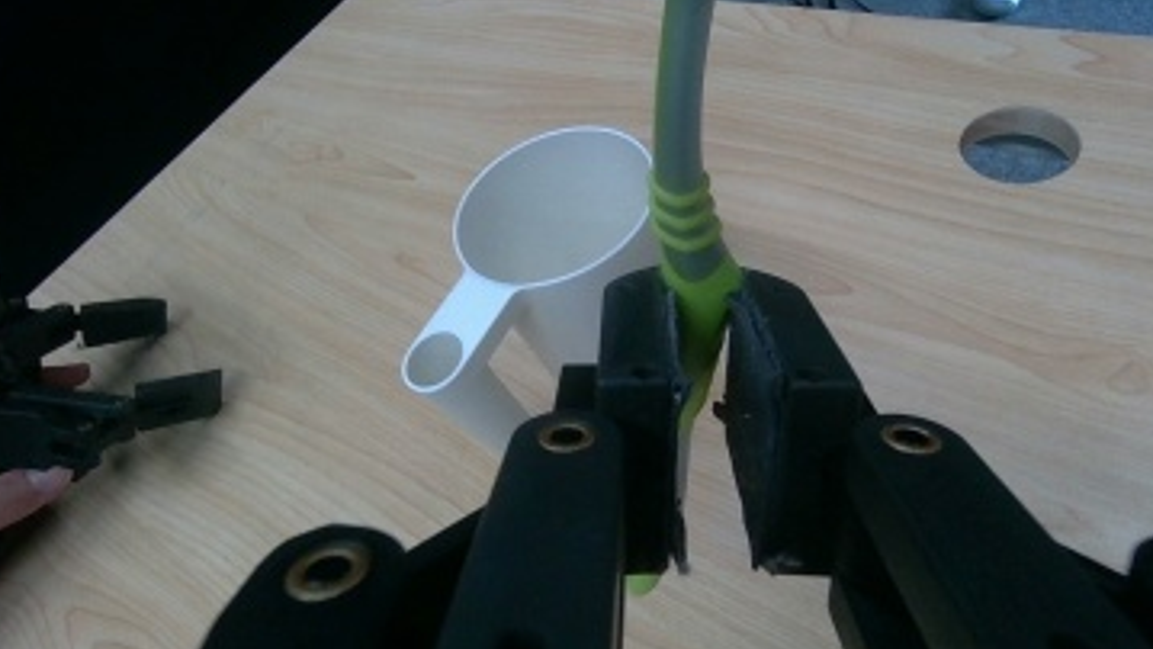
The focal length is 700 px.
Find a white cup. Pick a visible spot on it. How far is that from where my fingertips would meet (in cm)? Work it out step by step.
Where the fingertips would meet: at (683, 339), depth: about 11.2 cm
White cup: at (550, 216), depth: about 28.7 cm
Forward = object depth - fingertip depth = 28.7 - 11.2 = 17.5 cm
Right of the fingertips: about -4.1 cm
Down from the fingertips: about -4.0 cm
Straight-line distance = sqrt(forward^2 + right^2 + down^2) = sqrt(17.5^2 + (-4.1)^2 + (-4.0)^2) = 18.4 cm
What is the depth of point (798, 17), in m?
0.423
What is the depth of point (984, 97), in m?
0.345
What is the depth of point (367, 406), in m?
0.343
